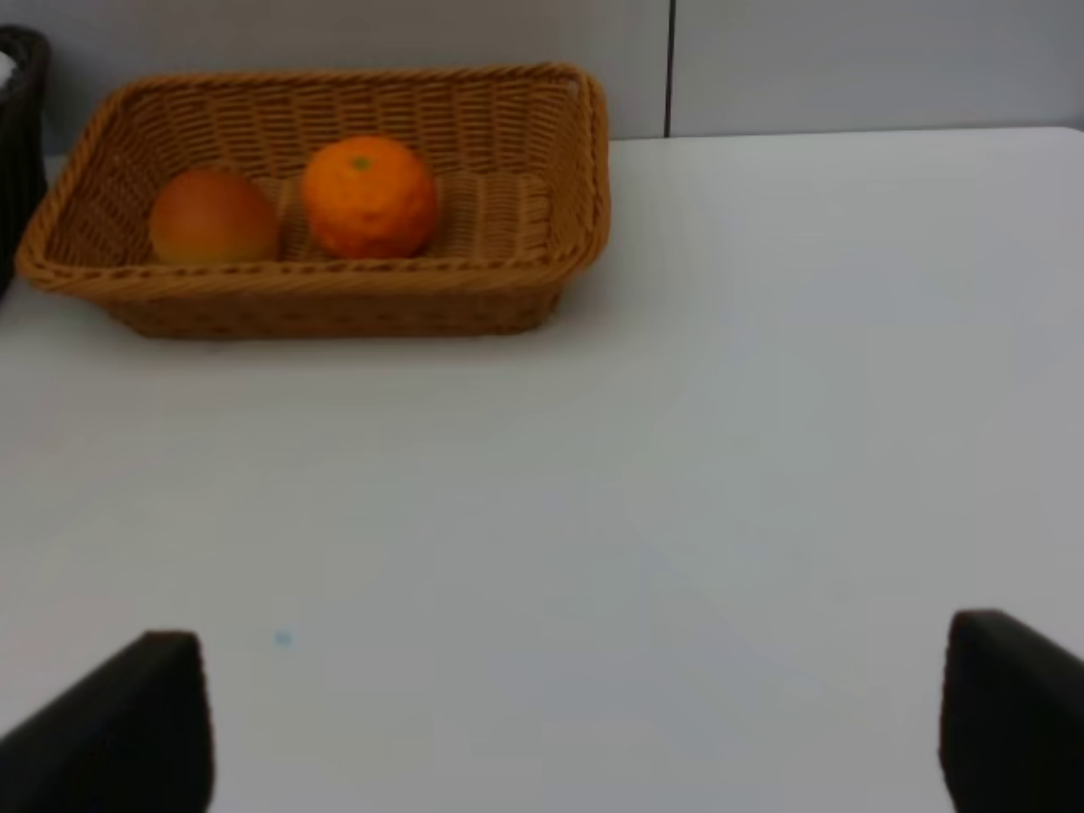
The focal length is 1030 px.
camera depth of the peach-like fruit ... 55 centimeters
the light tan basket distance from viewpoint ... 65 centimeters
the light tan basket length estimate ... 30 centimeters
